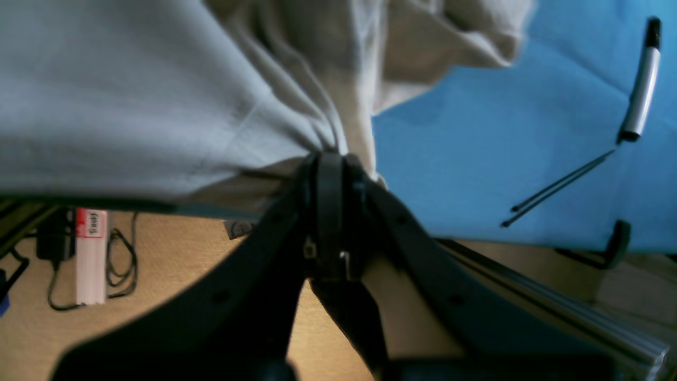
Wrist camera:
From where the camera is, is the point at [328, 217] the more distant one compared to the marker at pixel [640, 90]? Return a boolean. False
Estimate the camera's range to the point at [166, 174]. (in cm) 12.9 cm
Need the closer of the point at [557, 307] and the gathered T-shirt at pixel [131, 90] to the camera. The gathered T-shirt at pixel [131, 90]
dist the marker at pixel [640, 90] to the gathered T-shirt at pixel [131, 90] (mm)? 447 mm
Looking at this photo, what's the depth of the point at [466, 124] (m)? 0.216 m
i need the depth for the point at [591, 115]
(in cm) 28.3 cm
